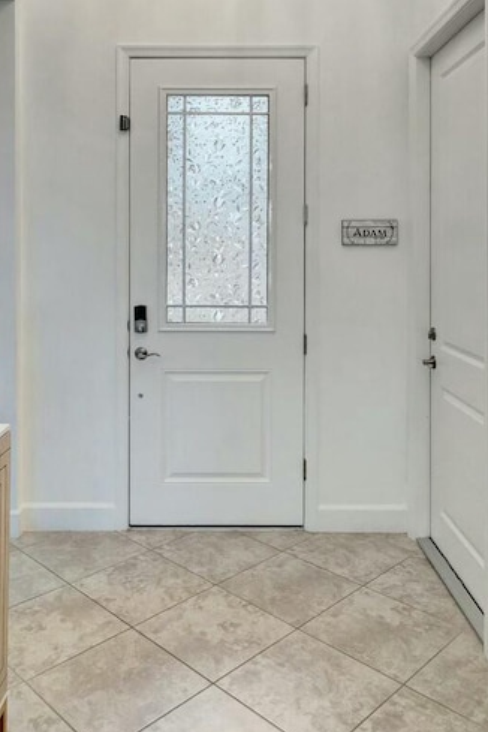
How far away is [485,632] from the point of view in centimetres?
241

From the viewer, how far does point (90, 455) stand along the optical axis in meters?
3.17

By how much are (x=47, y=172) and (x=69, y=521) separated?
1643mm

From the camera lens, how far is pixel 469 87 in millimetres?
2342

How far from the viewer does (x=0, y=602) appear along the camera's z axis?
1.81 meters

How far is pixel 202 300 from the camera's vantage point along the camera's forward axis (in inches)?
121

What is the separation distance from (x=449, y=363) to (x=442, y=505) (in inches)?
25.8

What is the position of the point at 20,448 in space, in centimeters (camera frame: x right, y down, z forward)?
(-105, 36, 311)

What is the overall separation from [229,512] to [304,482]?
0.38 m

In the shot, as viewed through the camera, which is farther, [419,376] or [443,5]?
[419,376]

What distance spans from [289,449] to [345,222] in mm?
1105

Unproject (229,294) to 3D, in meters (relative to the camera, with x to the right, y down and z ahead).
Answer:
(-0.07, -0.36, 3.06)

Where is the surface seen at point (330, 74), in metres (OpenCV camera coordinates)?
(0.41, -1.36, 2.84)

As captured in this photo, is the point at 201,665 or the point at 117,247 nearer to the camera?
the point at 201,665

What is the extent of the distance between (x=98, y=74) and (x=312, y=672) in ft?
8.24

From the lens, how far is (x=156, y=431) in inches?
125

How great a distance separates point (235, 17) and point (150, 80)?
50 centimetres

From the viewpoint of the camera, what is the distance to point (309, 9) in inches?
109

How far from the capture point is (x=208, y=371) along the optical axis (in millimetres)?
3135

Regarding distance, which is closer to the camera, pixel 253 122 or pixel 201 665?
pixel 201 665

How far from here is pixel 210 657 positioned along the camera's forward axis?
236 centimetres
